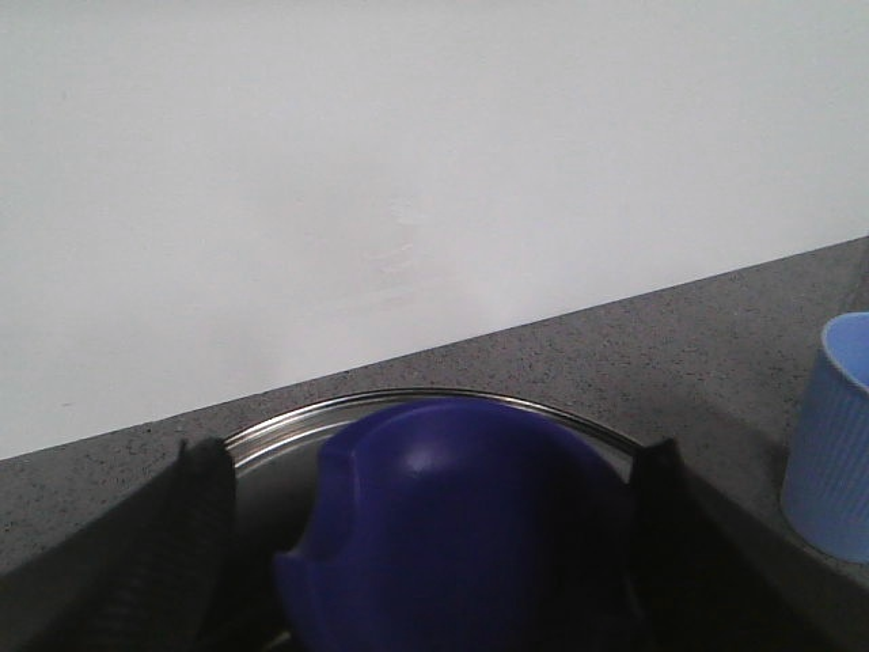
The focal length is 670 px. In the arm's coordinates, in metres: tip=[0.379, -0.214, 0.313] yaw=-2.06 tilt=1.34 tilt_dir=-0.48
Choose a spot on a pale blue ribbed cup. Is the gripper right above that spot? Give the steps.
Pale blue ribbed cup: at (824, 492)
Spot straight below the gripper: (432, 496)
Gap right in the picture ≈ 0.192 m
Gap up in the picture ≈ 0.140 m
Picture right, in the arm's axes = (cos(yaw), sin(yaw)) = (cos(-2.06), sin(-2.06)) = (-0.470, -0.883)
Picture up, in the arm's axes = (-sin(yaw), cos(yaw)) = (0.883, -0.470)
Move = gap right · picture right + gap up · picture up = 0.192 · (-0.470, -0.883) + 0.140 · (0.883, -0.470) = (0.033, -0.235) m
New position = tip + move = (0.379, -0.214) + (0.033, -0.235) = (0.412, -0.449) m
Distance to move = √(0.033² + (-0.235)²) = 0.237 m
Lined up (within 0.02 m)? 0.237 ≥ 0.02, so no
